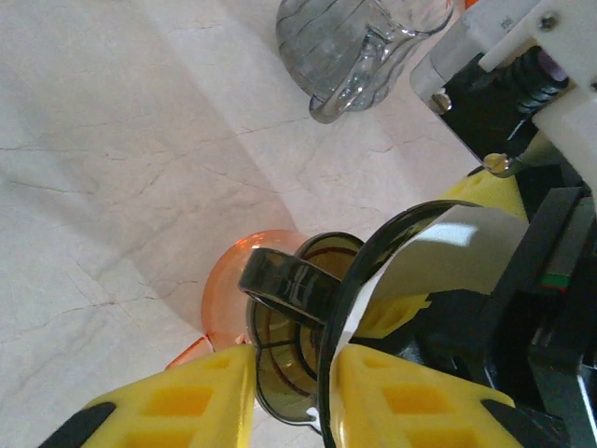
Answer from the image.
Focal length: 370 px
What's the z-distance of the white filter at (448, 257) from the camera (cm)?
12.2 cm.
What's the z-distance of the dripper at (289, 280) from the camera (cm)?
10.1 cm.
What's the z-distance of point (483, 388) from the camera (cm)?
6.7 cm.
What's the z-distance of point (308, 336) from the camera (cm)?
16.8 cm.
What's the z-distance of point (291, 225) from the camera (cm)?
27.4 cm.
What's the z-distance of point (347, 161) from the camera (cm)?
30.1 cm.
